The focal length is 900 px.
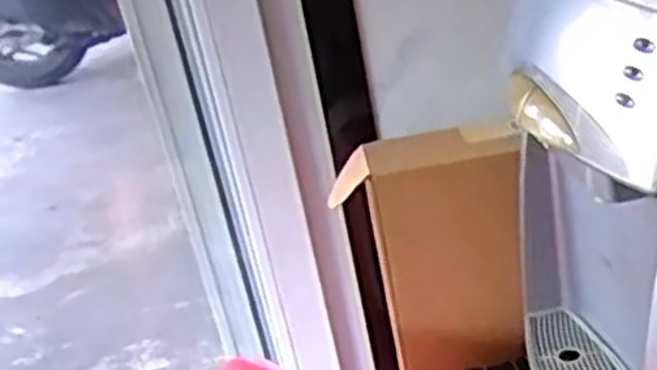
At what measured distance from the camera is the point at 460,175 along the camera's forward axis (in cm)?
89.6

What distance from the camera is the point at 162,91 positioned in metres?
0.99

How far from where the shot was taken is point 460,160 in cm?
88.9

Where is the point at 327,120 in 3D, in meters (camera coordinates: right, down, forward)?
(0.002, -0.068, 0.991)

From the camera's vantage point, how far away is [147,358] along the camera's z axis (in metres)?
1.79

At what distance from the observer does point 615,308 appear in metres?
0.74

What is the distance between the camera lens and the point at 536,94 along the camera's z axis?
60.7 centimetres

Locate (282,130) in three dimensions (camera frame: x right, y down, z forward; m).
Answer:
(-0.046, -0.057, 1.004)

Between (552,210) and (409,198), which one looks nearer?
(552,210)

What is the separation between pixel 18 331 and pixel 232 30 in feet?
4.38

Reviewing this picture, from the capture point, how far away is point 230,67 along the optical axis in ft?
3.12

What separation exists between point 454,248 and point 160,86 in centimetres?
34.3

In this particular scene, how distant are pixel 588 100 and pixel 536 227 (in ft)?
0.91

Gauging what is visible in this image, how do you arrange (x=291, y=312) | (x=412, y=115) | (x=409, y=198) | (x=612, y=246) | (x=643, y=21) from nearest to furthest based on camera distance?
(x=643, y=21)
(x=612, y=246)
(x=409, y=198)
(x=412, y=115)
(x=291, y=312)

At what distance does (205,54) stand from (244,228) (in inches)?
8.71

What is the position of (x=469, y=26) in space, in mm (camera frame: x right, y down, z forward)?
(152, -170, 973)

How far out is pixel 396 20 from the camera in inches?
36.69

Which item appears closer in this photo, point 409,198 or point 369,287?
point 409,198

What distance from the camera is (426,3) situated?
93.5cm

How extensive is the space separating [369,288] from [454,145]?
0.21 m

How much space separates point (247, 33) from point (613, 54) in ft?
1.57

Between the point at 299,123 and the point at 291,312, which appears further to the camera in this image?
the point at 291,312

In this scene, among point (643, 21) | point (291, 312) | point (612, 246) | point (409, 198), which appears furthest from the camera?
point (291, 312)
